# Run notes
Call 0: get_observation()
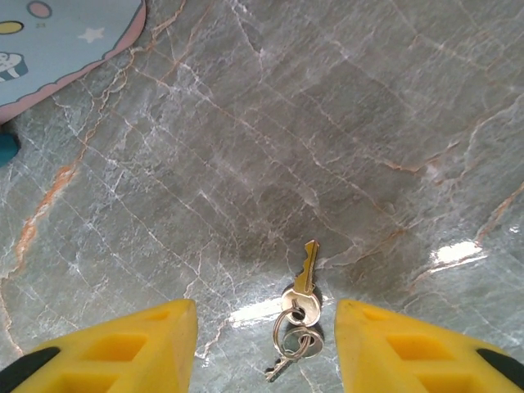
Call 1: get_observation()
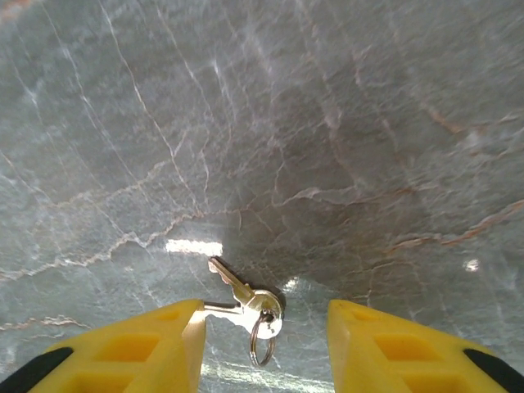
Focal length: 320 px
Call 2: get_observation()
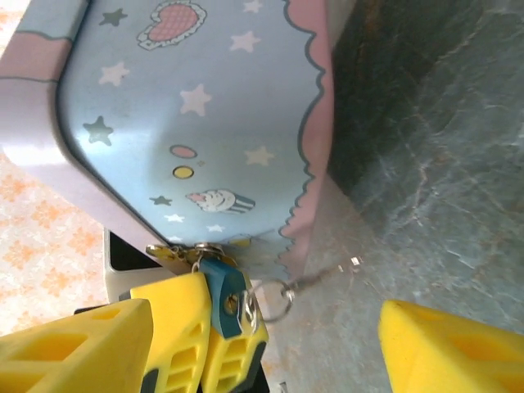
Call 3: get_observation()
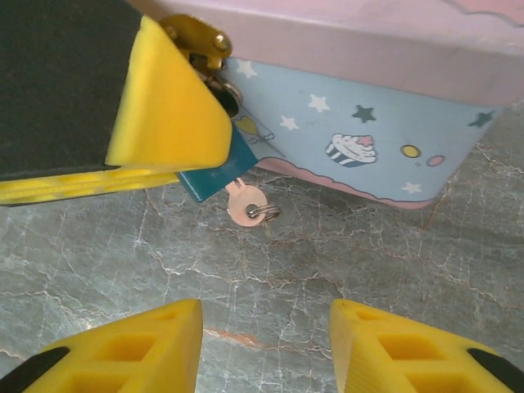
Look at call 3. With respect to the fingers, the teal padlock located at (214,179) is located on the left.
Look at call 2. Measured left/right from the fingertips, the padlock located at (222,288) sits 0.016 m left.
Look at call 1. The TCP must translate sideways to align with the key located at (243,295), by 0.008 m left.
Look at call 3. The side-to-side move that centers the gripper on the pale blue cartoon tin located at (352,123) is 0.025 m right.
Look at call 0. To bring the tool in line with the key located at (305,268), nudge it right.
